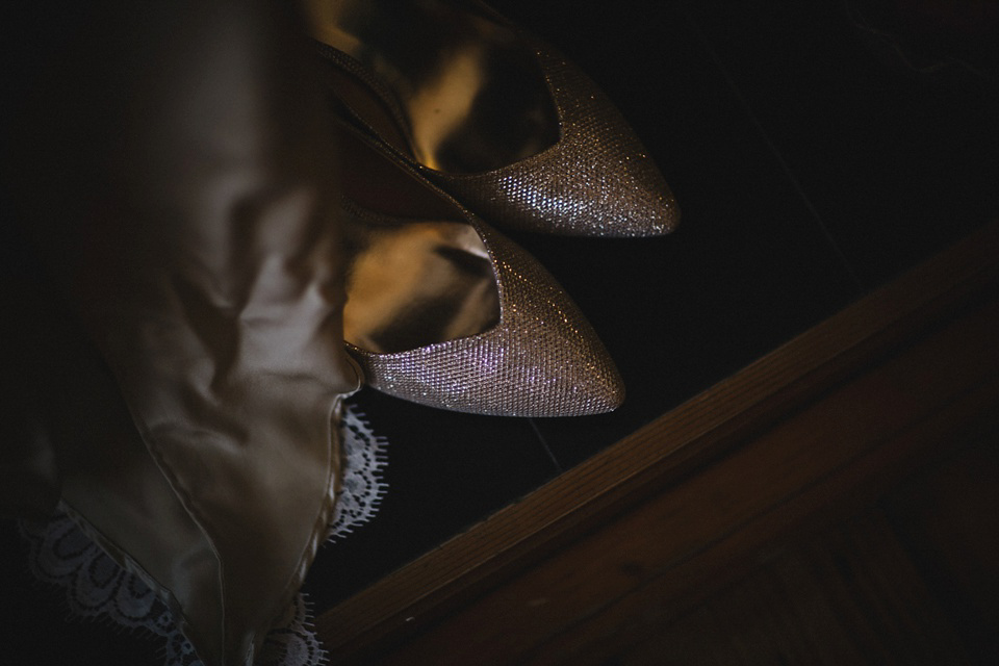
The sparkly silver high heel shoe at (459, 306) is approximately 0.068 m in width.
